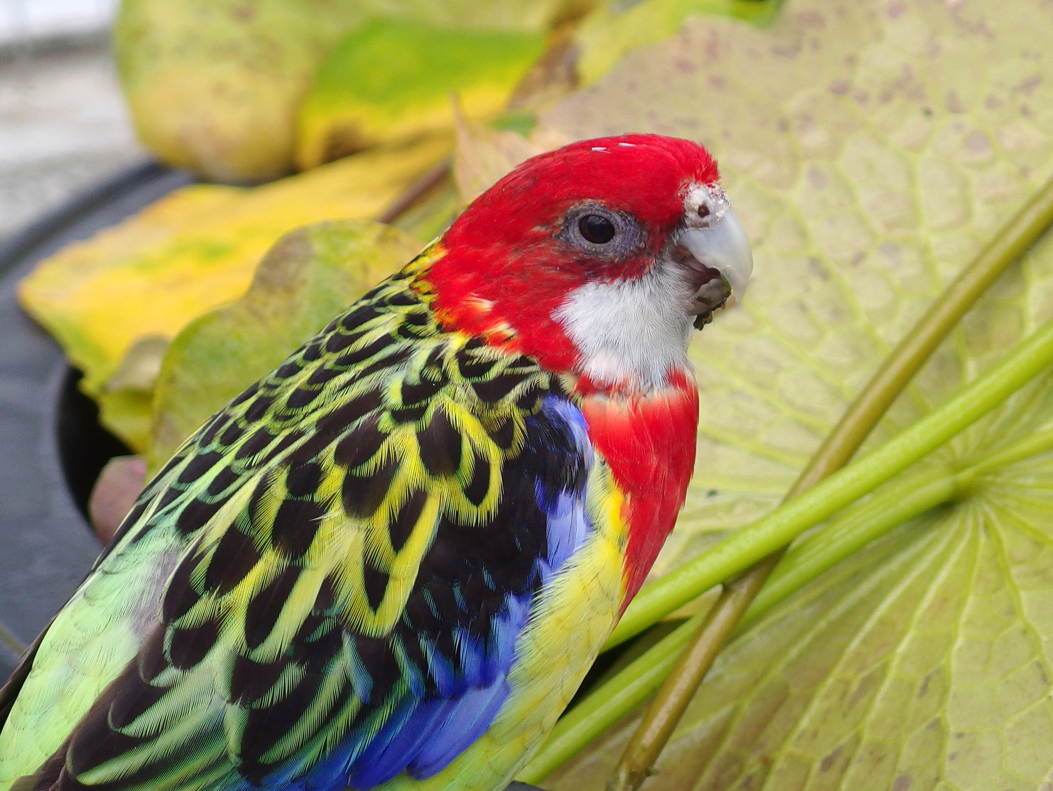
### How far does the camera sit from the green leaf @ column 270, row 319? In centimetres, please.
Looks like 22 cm.

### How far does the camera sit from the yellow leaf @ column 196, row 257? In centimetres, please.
Looks like 28 cm.

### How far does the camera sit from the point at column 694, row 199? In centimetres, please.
Looks like 18 cm.

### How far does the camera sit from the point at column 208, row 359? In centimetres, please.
Looks like 22 cm.

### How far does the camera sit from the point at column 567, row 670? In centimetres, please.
Looks like 18 cm.

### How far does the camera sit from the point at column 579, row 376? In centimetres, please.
Looks like 18 cm.

